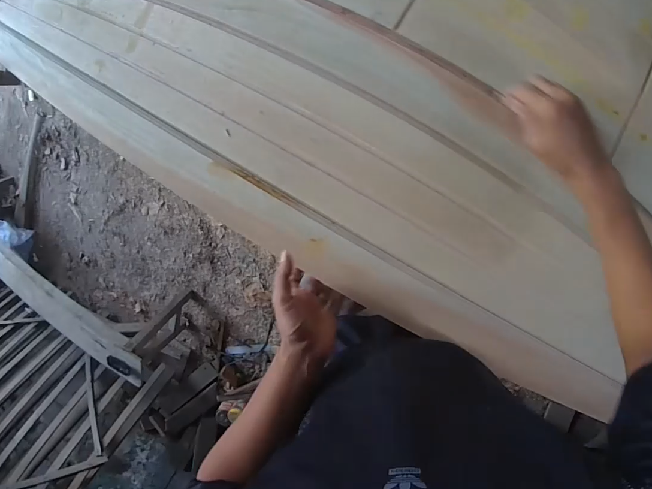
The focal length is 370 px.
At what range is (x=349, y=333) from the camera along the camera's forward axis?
55.1 cm

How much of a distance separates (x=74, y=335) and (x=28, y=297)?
1.288ft

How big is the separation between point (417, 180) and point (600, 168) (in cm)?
22.6

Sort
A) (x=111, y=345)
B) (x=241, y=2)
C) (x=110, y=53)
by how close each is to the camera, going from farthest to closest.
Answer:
1. (x=111, y=345)
2. (x=110, y=53)
3. (x=241, y=2)

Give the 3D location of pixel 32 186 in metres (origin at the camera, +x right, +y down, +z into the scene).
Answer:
(-1.789, -0.304, 1.679)

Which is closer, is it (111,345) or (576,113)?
(576,113)

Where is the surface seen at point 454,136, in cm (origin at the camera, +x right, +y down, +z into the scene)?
(15.7, -13.3, 42.2)

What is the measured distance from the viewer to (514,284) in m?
0.461

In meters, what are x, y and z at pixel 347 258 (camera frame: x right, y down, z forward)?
(0.029, 0.019, 0.494)

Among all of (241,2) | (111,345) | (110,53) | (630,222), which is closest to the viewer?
(630,222)

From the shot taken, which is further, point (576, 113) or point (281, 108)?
point (281, 108)

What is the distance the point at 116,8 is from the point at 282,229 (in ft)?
1.586

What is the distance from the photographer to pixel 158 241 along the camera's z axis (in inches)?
62.51

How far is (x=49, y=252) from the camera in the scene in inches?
71.16

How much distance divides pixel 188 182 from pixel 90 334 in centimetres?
111.7

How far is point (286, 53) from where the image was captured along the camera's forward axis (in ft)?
1.420

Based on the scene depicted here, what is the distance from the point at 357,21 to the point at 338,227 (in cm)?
27.3

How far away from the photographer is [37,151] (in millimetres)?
1569

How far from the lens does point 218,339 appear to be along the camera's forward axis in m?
1.678

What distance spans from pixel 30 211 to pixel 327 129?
7.359 feet

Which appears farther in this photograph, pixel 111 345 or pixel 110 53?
pixel 111 345

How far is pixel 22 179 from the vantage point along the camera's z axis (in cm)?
165.5

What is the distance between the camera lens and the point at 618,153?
0.368m
